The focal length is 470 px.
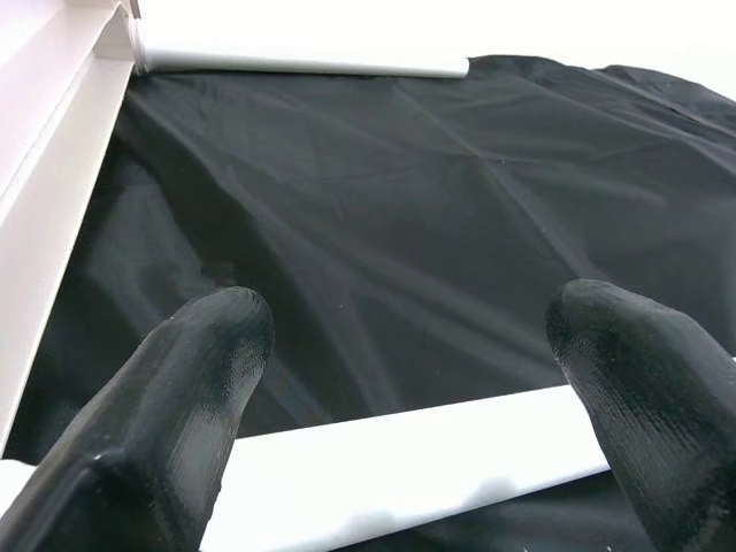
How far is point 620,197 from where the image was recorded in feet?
1.356

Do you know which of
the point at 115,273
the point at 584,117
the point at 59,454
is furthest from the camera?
the point at 584,117

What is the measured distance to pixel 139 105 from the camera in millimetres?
432

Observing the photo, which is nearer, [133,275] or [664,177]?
[133,275]

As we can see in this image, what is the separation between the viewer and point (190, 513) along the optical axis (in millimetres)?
66

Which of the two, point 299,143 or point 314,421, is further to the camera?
point 299,143

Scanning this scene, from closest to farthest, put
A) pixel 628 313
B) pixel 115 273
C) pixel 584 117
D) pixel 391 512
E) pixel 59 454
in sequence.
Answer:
pixel 59 454
pixel 628 313
pixel 391 512
pixel 115 273
pixel 584 117

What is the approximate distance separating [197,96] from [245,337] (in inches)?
18.11

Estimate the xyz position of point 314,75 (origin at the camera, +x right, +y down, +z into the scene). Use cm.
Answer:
(-7.0, -24.1, 56.1)

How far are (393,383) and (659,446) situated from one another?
16.5 cm

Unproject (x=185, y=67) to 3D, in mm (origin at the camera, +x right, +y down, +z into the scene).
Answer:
(-200, -223, 498)

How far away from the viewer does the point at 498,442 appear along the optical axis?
183mm

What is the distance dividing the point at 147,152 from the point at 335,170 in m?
0.155

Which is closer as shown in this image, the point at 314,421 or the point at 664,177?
the point at 314,421

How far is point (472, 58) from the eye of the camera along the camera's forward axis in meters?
0.619

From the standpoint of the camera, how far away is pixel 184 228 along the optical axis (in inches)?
12.47

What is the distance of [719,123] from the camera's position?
0.616 meters

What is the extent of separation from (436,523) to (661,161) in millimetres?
465

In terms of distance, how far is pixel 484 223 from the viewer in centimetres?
36.1

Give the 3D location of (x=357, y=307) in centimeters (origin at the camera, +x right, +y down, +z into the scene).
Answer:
(-0.9, 1.8, 26.8)

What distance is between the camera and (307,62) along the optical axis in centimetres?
54.4

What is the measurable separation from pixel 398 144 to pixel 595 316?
0.390 meters
